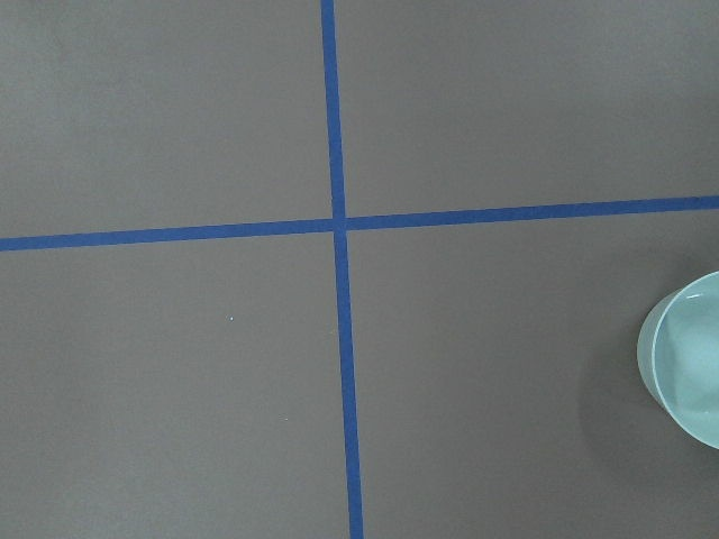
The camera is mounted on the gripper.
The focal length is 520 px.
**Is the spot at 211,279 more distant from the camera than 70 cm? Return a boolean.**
false

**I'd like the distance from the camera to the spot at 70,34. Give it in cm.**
41.7 cm

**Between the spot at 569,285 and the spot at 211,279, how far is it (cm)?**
27.2 cm

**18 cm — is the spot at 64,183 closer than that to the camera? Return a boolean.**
false

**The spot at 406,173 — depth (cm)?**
40.0 cm

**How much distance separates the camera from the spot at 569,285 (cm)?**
39.1 cm

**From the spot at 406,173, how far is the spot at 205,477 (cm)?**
27.9 cm

